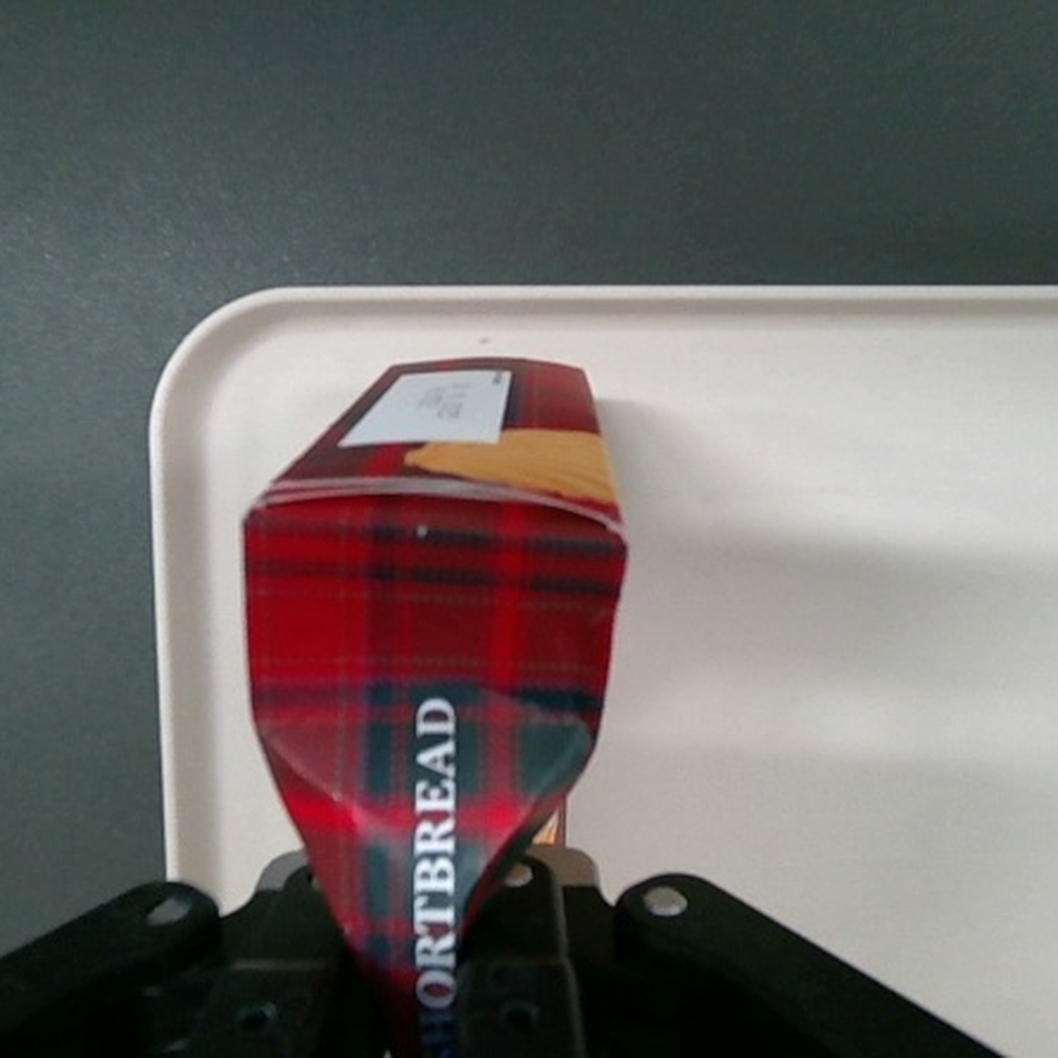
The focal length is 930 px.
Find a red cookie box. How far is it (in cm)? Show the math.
Location: (438, 631)
Edge pixels: (253, 714), (602, 703)
Apparent span = sqrt((602 - 253)**2 + (714 - 703)**2) = 349 px
Actual span ~ 3.7 cm
Distance from the camera = focal length * actual span / apparent span = 930 * 3.7 / 349 = 9.9 cm
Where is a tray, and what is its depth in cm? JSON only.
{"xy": [926, 631], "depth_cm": 22.5}
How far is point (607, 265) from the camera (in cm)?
22.1
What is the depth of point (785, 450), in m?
0.222
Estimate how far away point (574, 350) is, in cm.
22.0
